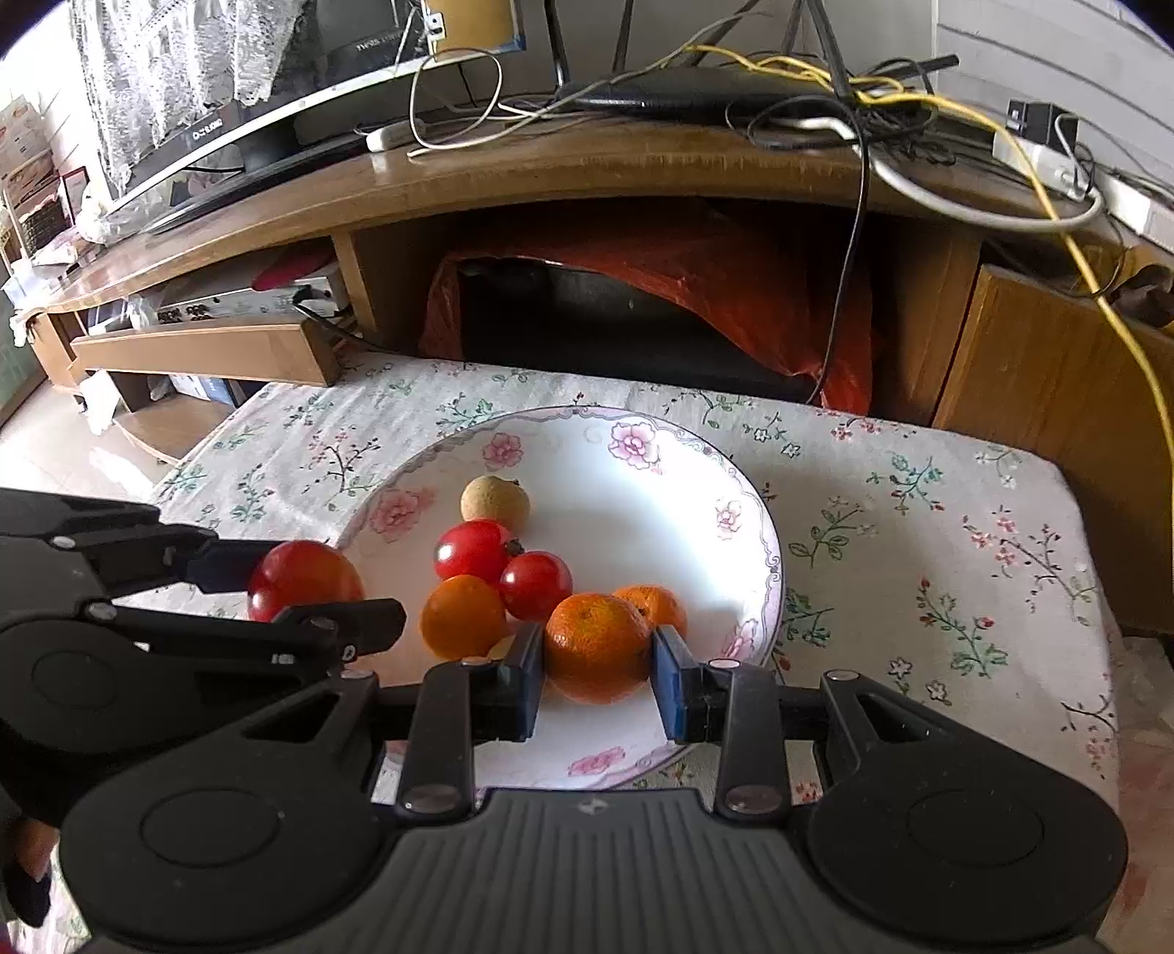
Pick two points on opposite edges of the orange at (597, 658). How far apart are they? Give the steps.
Actual size ~ 2.8 cm
Endpoints: (597, 594), (597, 703)
Size in the image = 703 - 594 = 109 px
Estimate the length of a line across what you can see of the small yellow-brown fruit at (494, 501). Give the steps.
Actual size ~ 3.0 cm
Endpoints: (462, 493), (529, 510)
Size in the image = sqrt((529 - 462)**2 + (510 - 493)**2) = 69 px
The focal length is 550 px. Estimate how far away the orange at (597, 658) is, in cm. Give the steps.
Distance = focal length * actual size / size in the image = 550 * 2.8 / 109 = 14.1 cm
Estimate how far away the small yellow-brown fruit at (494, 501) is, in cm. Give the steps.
Distance = focal length * actual size / size in the image = 550 * 3.0 / 69 = 23.9 cm
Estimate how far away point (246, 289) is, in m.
0.392
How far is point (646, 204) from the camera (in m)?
0.376
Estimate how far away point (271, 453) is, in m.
0.322
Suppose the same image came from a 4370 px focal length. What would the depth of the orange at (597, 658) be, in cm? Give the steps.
Distance = focal length * actual size / size in the image = 4370 * 2.8 / 109 = 112.3 cm
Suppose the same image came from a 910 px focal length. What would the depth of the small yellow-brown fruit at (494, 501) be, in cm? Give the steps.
Distance = focal length * actual size / size in the image = 910 * 3.0 / 69 = 39.6 cm
